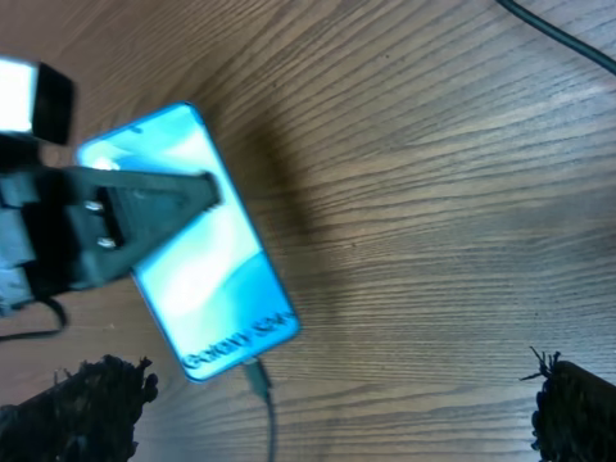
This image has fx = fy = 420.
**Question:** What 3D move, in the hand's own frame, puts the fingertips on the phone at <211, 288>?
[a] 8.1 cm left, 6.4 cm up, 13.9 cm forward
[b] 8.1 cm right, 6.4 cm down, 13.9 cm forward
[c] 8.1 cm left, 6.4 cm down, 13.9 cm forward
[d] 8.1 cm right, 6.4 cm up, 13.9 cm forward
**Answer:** c

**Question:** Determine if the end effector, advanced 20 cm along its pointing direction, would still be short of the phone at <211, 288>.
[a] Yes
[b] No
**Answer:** b

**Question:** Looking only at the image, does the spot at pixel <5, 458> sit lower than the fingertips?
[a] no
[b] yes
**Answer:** b

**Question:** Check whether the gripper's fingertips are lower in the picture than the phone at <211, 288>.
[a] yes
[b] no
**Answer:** a

